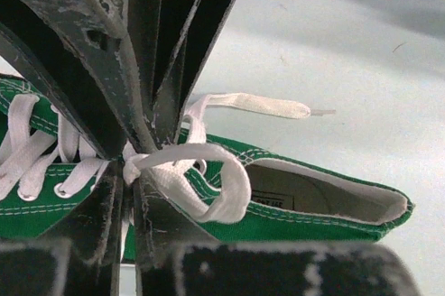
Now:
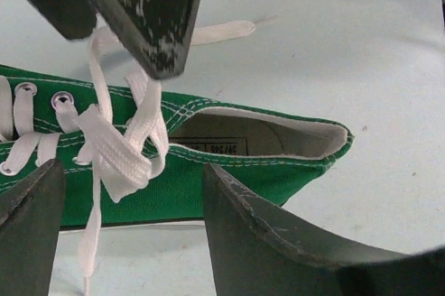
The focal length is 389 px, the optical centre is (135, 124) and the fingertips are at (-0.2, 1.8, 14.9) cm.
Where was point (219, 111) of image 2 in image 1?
[275, 164]
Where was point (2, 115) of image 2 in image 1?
[69, 137]
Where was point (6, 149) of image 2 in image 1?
[67, 170]
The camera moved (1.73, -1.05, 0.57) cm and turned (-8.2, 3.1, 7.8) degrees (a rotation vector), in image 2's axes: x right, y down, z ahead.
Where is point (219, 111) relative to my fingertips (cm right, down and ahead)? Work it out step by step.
Same point in image 1: (275, 164)
Lens distortion: small
Without the rotation = (275, 164) rotated by (8.2, -3.1, -7.8) degrees = (252, 91)
Shift in x = 252 − 219 = 33 px
Pixels from centre = 252 − 135 = 117 px
Depth = (focal length × move right − pixels from centre × move ahead) ÷ shift = (389 × 1.73 − 117 × 0.57) ÷ 33 = (672.97 − 66.69) ÷ 33 = 606.28 ÷ 33 = 18.4 cm
Right of the camera = (x − centre x) × depth ÷ focal length = (219 − 135) × 18.4 ÷ 389 = 4.0 cm
Down from the camera = (y − centre y) × depth ÷ focal length = (111 − 124) × 18.4 ÷ 389 = -0.6 cm
Offset = (right, down, depth) − fingertips = (4.0, -0.6, 18.4) − (-0.2, 1.8, 14.9) = (4.2, -2.4, 3.5) cm
Between the fingers? no
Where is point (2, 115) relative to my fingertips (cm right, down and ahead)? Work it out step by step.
Same point in image 1: (69, 137)
Lens distortion: small
Without the rotation = (69, 137) rotated by (8.2, -3.1, -7.8) degrees = (45, 92)
Shift in x = 45 − 2 = 43 px
Pixels from centre = 45 − 135 = -90 px
Depth = (focal length × move right − pixels from centre × move ahead) ÷ shift = (389 × 1.73 − (-90) × 0.57) ÷ 43 = (672.97 − (-51.3)) ÷ 43 = 724.27 ÷ 43 = 16.8 cm
Right of the camera = (x − centre x) × depth ÷ focal length = (2 − 135) × 16.8 ÷ 389 = -5.7 cm
Down from the camera = (y − centre y) × depth ÷ focal length = (115 − 124) × 16.8 ÷ 389 = -0.4 cm
Offset = (right, down, depth) − fingertips = (-5.7, -0.4, 16.8) − (-0.2, 1.8, 14.9) = (-5.5, -2.2, 1.9) cm
Between the fingers? no
